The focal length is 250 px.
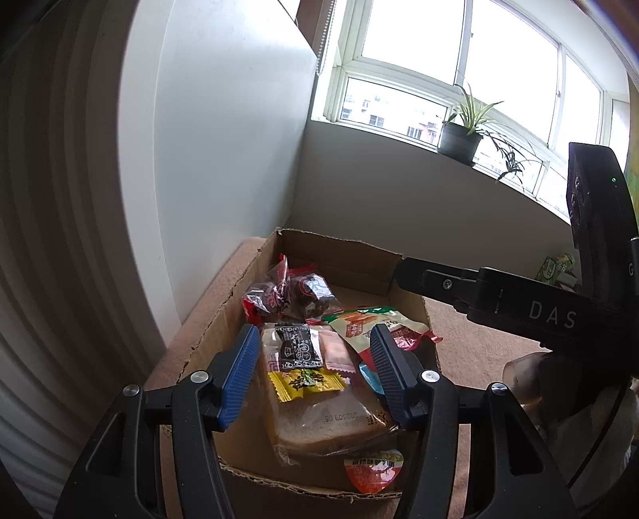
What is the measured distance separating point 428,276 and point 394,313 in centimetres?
11.1

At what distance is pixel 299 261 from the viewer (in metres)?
0.31

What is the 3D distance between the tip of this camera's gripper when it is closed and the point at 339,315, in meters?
0.10

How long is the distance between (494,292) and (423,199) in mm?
727

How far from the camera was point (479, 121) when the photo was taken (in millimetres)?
559

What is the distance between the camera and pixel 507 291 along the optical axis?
71 mm

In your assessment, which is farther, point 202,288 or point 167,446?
point 202,288

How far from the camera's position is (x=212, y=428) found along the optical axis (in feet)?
0.21

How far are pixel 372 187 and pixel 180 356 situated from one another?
68.7 cm

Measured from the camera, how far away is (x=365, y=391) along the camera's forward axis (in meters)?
0.15

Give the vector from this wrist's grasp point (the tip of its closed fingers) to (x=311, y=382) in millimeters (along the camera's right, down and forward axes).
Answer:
(-2, 36, 7)

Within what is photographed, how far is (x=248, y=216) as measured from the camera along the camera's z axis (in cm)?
39.4

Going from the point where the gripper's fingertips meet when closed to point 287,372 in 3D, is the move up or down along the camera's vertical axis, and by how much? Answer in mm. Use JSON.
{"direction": "down", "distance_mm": 33}

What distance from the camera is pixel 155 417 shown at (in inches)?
2.39

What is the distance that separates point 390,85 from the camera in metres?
1.09

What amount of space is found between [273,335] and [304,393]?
5.8 cm

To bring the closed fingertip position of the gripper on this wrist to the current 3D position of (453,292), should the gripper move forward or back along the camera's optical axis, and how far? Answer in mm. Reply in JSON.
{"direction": "back", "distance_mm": 29}

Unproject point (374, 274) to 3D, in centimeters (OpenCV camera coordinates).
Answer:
(7.4, 1.1, 30.2)

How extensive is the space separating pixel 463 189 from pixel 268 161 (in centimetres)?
62.2

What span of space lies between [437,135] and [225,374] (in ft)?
5.28

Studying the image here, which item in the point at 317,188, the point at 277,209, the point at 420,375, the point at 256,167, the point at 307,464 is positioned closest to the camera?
the point at 420,375

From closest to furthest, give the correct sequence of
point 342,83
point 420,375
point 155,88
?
point 420,375 < point 155,88 < point 342,83

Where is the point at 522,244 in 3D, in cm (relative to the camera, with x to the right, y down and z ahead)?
(82.6, -8.4, 71.7)

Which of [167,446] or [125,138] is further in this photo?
[167,446]

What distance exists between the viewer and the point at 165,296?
7.32 inches

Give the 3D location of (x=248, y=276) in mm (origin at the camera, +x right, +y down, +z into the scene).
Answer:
(-61, 9, 218)
